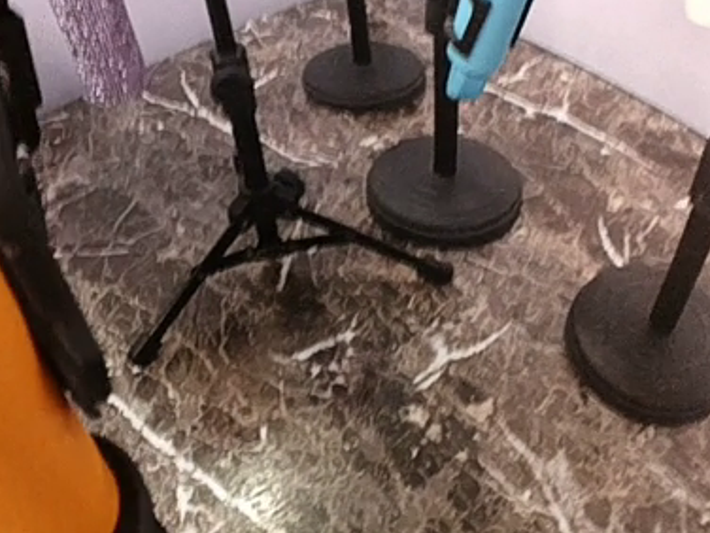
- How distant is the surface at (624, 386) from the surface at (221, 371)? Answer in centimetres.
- About 22.9 cm
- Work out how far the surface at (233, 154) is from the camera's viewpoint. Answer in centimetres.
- About 52.0 cm
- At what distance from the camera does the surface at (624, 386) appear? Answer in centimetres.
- About 33.1 cm
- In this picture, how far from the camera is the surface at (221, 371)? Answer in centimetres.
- About 36.9 cm
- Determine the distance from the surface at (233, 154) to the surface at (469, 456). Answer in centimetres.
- About 31.6 cm
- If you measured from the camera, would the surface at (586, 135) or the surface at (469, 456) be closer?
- The surface at (469, 456)
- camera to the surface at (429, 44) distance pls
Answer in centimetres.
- About 63.2 cm
